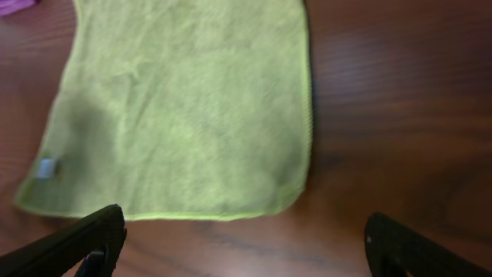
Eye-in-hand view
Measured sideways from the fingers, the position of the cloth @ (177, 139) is 2.2 in to the left.
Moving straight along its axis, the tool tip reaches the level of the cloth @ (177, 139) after 4.6 in.
